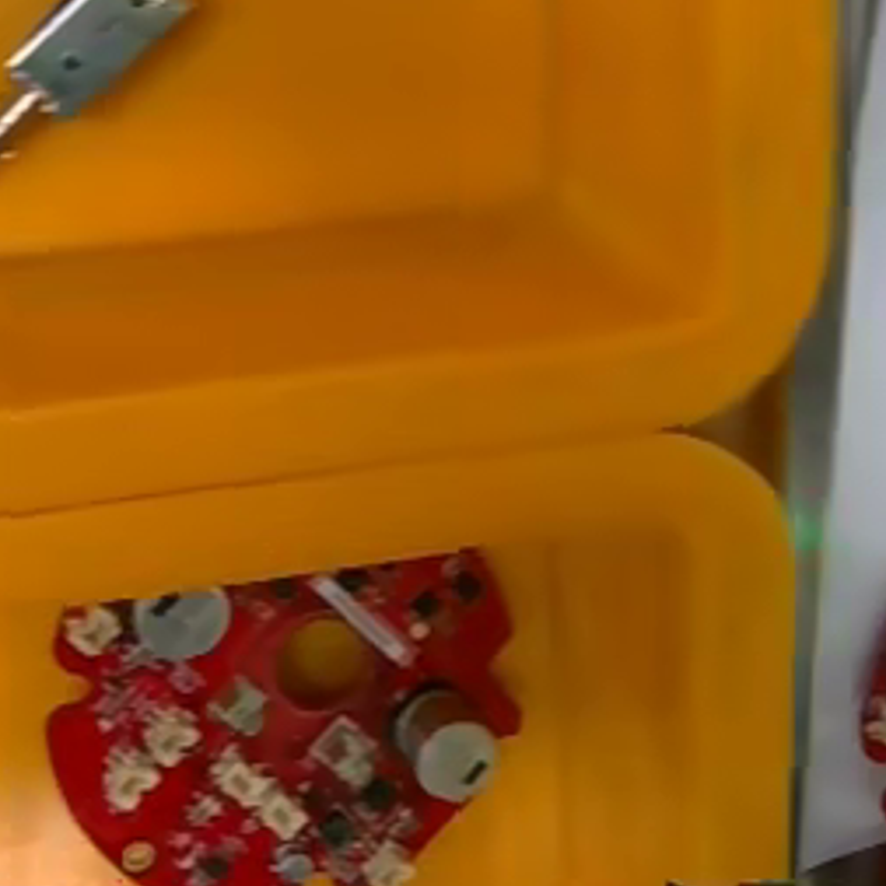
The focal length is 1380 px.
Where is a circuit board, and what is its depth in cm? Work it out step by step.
Location: (201, 751)
Edges: (57, 777), (518, 712)
Size in the image = √((518 - 57)² + (777 - 712)²) = 466 px
Real size ≈ 9.3 cm
Depth = focal length · real size / size in the image = 1380 · 9.3 / 466 = 27.5 cm
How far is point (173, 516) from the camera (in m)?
0.194
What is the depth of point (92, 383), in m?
0.194
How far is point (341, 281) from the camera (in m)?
0.227
